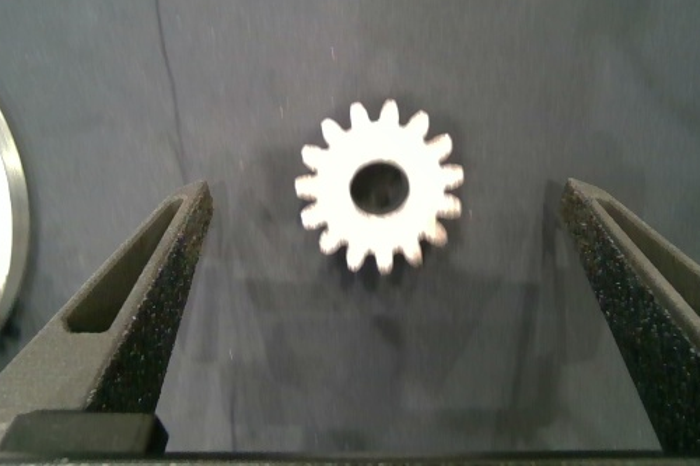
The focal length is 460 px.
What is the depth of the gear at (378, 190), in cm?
12.1
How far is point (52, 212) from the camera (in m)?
0.143
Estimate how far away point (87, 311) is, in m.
0.083
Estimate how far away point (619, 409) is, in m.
0.143
